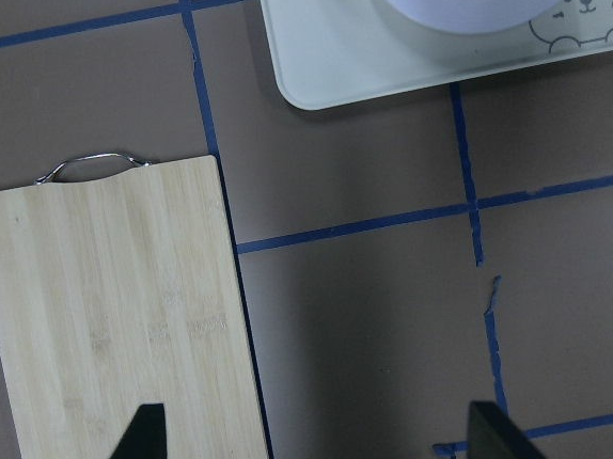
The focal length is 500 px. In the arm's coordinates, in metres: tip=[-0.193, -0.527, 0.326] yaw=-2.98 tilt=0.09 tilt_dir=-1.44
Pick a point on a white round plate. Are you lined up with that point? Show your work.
White round plate: pixel (467, 6)
Going straight down, the gripper lands at: (288, 289)
Offset right in the image ≈ 0.174 m
Offset up in the image ≈ 0.267 m
Image right, in the arm's axes = (cos(yaw), sin(yaw)) = (cos(-2.98), sin(-2.98)) = (-0.987, -0.161)
Image up, in the arm's axes = (-sin(yaw), cos(yaw)) = (0.161, -0.987)
Move = offset right × image right + offset up × image up = 0.174 × (-0.987, -0.161) + 0.267 × (0.161, -0.987) = (-0.129, -0.292) m
Target = tip + move = (-0.193, -0.527) + (-0.129, -0.292) = (-0.322, -0.819) m
Distance to move = √((-0.129)² + (-0.292)²) = 0.319 m
Lined up (within 0.02 m)? 0.319 ≥ 0.02, so no
